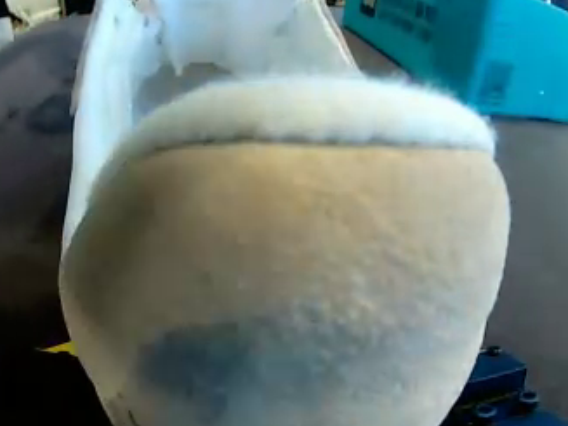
Does the point at (435, 87) sit beyond the 90 cm mark from the camera?
a. No
b. Yes
a. No
Does the point at (377, 13) sit beyond the 100 cm mark from the camera?
a. No
b. Yes
a. No
Does the point at (0, 7) sit beyond the 40 cm mark from the camera?
a. Yes
b. No
a. Yes
Does the point at (9, 96) sit beyond the 80 cm mark from the camera?
a. No
b. Yes
a. No
